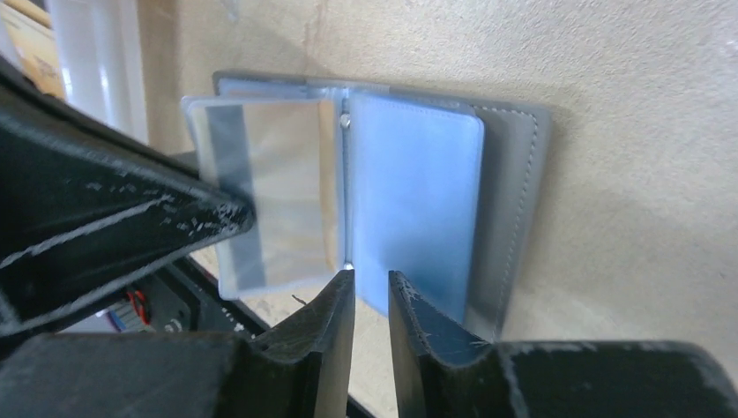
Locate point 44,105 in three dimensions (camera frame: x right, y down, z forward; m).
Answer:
(-0.103, -0.033, 0.122)

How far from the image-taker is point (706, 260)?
113mm

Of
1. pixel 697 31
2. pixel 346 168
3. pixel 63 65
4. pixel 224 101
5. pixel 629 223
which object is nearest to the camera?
pixel 697 31

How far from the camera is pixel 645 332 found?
0.424 feet

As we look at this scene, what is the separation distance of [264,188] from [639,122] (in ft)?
0.439

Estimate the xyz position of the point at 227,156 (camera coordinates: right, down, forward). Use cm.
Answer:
(-5.5, -2.0, 14.8)

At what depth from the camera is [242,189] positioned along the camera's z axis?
156 millimetres

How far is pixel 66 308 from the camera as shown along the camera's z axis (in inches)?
4.87

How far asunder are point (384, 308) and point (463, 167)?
3.14 inches

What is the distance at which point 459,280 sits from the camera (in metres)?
0.139

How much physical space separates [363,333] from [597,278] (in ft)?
0.401

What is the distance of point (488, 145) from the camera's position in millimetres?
136

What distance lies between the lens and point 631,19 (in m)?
0.103

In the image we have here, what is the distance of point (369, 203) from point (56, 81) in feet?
0.844

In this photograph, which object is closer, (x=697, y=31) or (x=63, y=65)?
(x=697, y=31)

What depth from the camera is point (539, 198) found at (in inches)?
5.23

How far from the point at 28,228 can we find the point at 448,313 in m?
0.144

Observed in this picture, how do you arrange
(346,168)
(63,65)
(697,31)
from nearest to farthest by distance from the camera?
(697,31), (346,168), (63,65)

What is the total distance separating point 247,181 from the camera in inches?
6.13

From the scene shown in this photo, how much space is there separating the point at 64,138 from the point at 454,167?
11.8 centimetres

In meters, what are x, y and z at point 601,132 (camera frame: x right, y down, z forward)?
(0.072, -0.023, 0.116)

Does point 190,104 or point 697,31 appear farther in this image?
point 190,104
